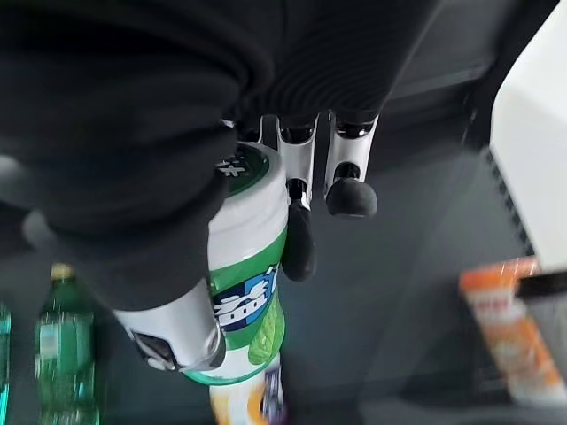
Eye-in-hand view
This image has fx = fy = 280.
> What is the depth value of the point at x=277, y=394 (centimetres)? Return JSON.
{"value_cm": 30.7}
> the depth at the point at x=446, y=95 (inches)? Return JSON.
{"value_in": 14.4}
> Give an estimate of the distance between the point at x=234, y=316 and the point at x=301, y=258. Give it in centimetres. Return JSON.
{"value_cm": 4.0}
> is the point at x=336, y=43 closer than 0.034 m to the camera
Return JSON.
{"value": false}
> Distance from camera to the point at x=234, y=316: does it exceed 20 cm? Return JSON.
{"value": false}
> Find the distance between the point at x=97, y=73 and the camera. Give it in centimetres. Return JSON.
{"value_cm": 4.0}
